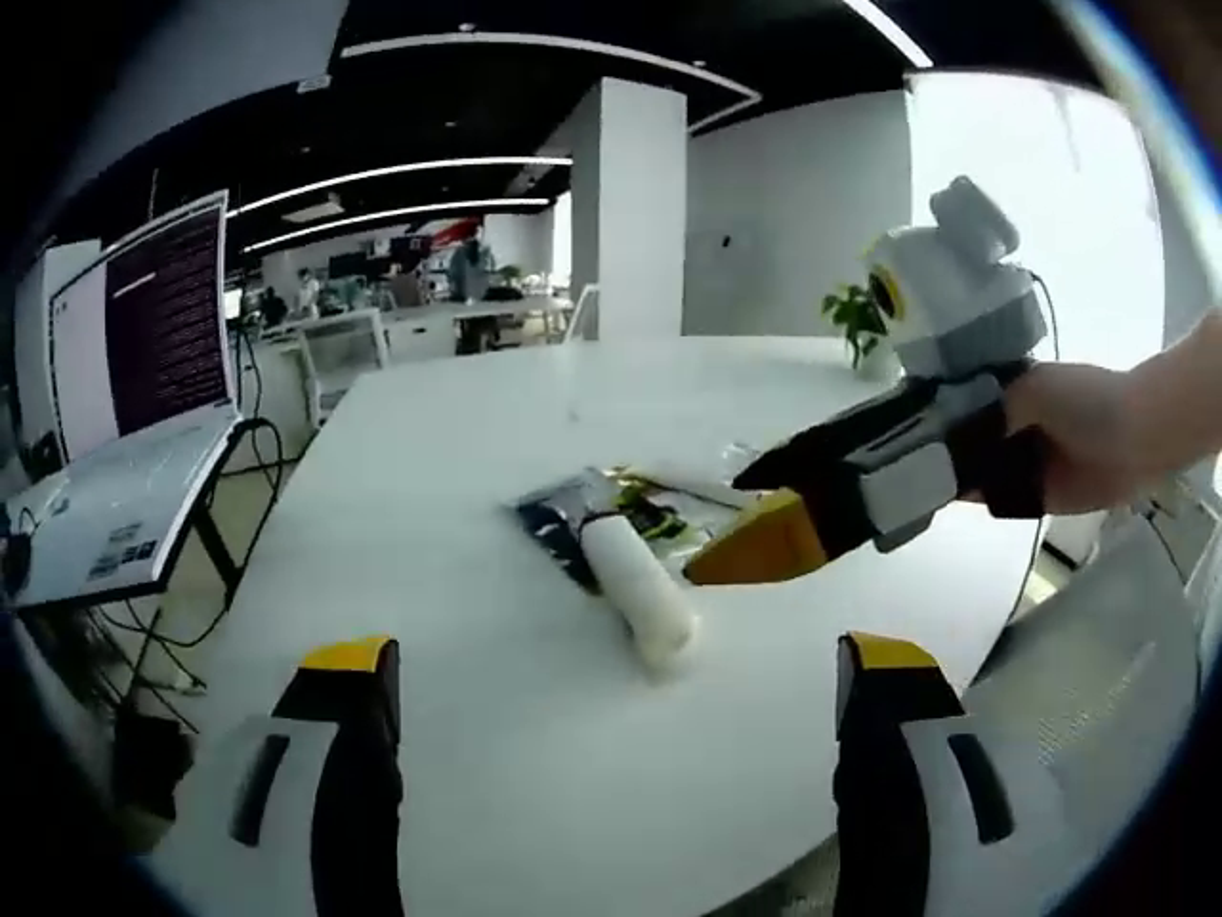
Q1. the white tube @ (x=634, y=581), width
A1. 4.2 centimetres.

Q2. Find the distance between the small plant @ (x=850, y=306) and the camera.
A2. 94.0 centimetres.

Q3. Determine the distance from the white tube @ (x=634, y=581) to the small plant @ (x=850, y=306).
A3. 105.9 centimetres.

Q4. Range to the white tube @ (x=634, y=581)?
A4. 25.9 centimetres.

